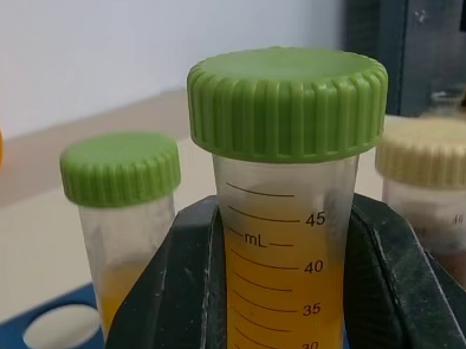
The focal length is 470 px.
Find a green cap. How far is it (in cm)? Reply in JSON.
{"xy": [276, 104], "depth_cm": 6.7}
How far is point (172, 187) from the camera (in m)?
0.132
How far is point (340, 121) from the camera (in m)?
0.068
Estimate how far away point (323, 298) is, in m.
0.086
